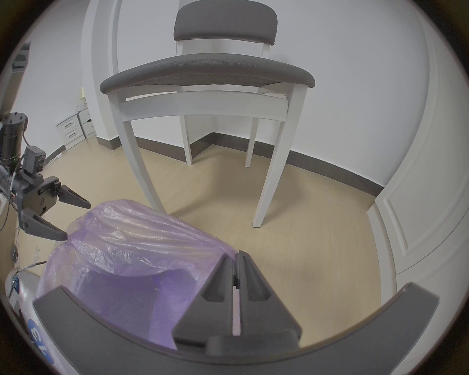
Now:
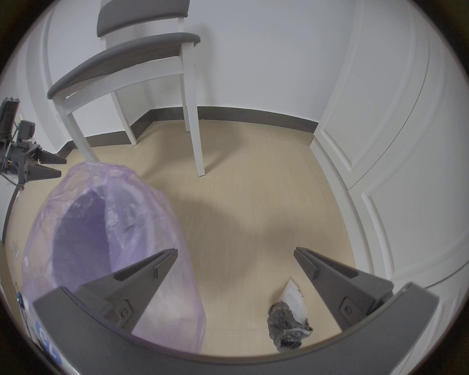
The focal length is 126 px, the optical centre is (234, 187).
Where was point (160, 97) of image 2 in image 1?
[225, 123]
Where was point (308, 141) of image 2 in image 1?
[366, 205]
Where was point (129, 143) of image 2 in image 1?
[184, 161]
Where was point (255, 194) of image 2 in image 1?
[308, 264]
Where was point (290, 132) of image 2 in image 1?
[349, 191]
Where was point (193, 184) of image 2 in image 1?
[245, 235]
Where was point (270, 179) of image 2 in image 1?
[326, 248]
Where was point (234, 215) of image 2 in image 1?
[282, 285]
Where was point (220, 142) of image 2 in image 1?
[279, 190]
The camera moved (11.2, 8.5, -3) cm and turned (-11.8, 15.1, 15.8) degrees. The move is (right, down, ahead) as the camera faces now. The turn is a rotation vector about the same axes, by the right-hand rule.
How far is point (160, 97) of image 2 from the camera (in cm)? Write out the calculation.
Match in image 1: (225, 123)
Lens distortion: too large to triangulate
Depth by eye ~ 63.6 cm
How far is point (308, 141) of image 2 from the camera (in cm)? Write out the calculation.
Match in image 1: (366, 205)
Lens distortion: too large to triangulate
Depth by eye ~ 73.7 cm
